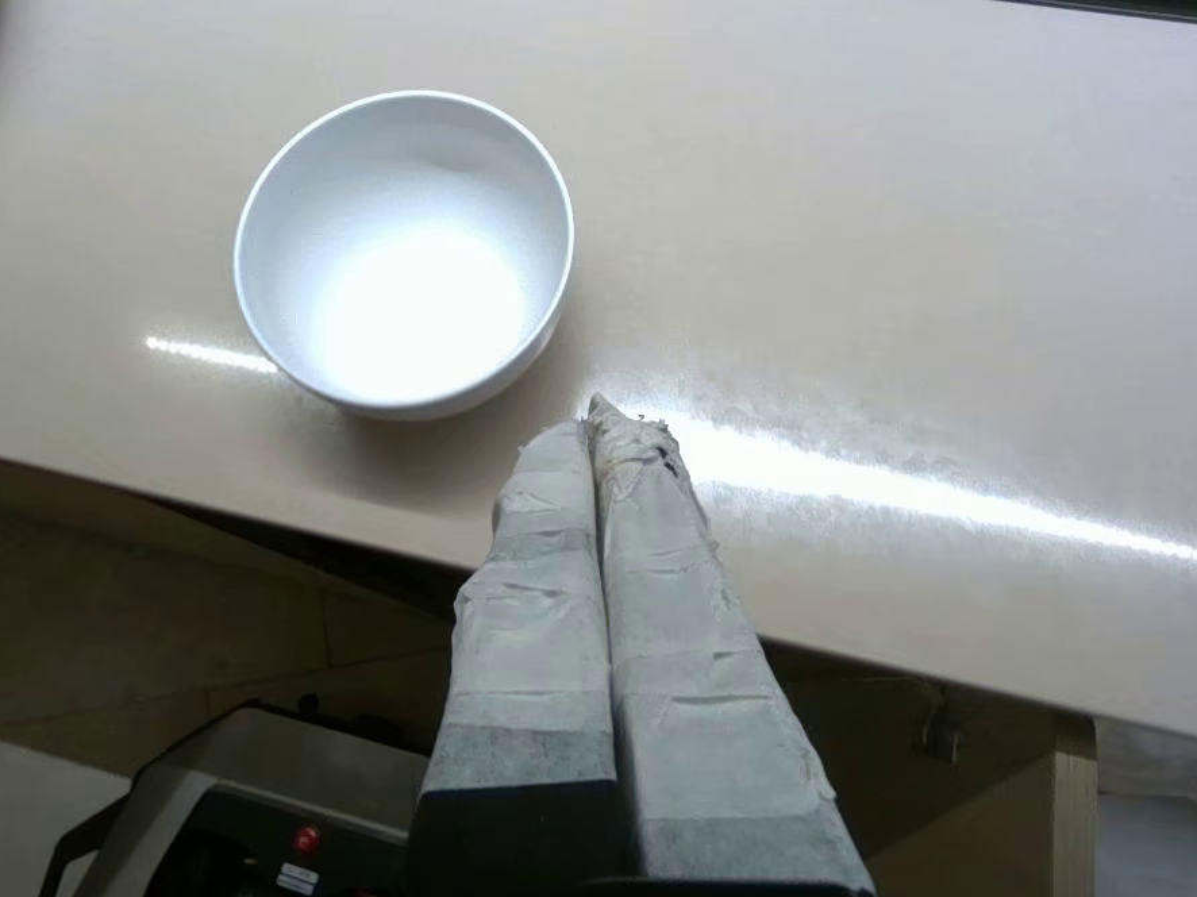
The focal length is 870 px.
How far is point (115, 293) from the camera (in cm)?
36.7
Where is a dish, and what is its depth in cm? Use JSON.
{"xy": [405, 234], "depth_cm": 33.5}
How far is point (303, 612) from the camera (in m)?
1.365
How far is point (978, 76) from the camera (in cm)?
35.1
